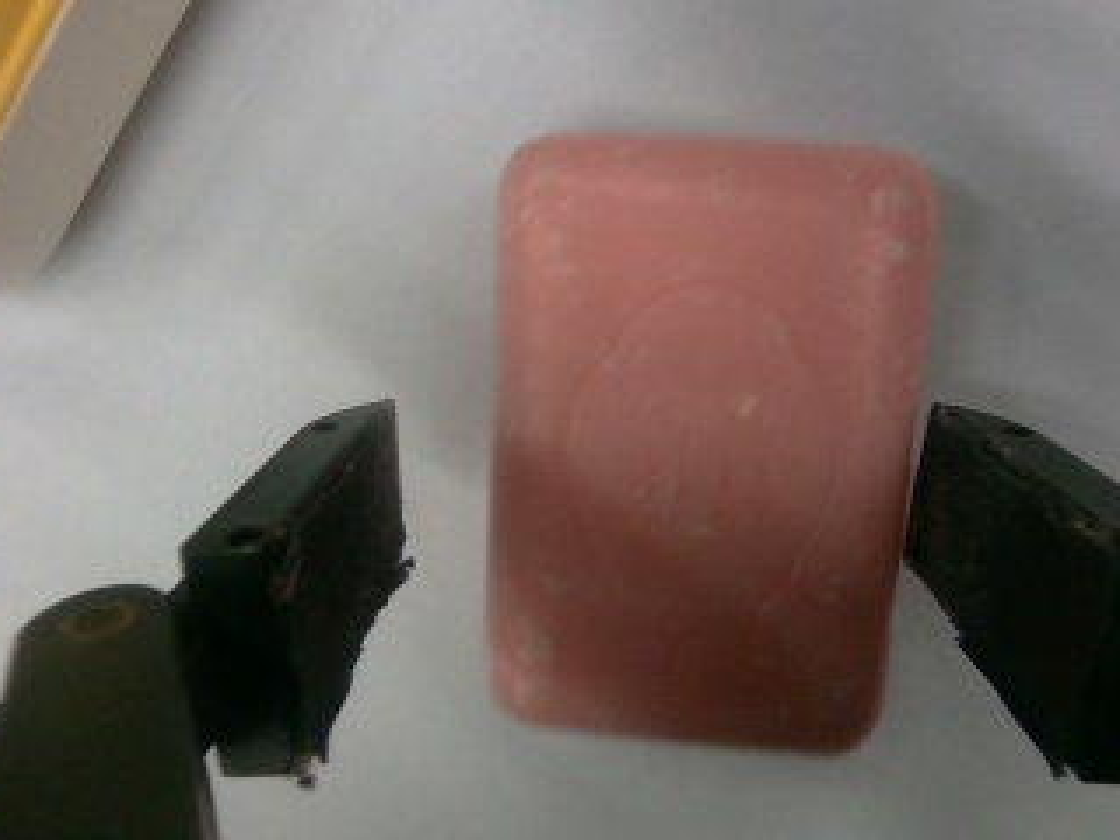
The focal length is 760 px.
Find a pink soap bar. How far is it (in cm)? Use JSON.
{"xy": [719, 260], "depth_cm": 8.8}
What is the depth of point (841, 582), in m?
0.093
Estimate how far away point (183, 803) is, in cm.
4.6
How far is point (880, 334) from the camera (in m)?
0.088
